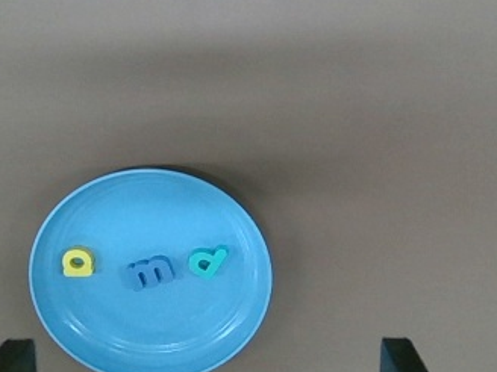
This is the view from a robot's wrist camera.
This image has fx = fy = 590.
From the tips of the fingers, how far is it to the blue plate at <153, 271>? Roughly 0.342 m.
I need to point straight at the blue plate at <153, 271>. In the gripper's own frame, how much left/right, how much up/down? Left 0.069 m and down 0.085 m.
